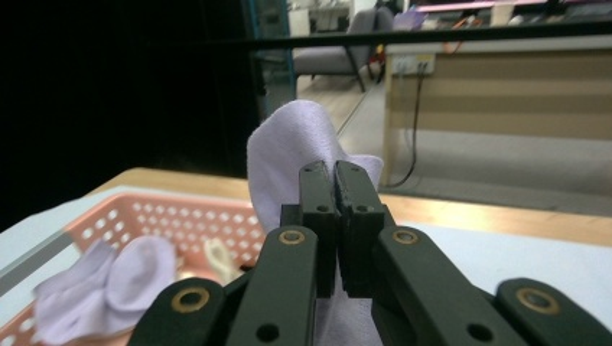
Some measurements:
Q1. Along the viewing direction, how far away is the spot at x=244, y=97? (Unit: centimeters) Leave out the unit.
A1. 146.8

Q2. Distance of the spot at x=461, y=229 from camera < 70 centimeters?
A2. Yes

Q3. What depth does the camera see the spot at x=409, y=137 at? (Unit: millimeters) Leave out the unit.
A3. 1539

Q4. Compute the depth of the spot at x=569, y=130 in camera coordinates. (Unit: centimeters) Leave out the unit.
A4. 127.4

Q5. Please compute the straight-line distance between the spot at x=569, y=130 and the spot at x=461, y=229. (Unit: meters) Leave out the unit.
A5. 1.312

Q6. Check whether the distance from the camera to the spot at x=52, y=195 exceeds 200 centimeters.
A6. No

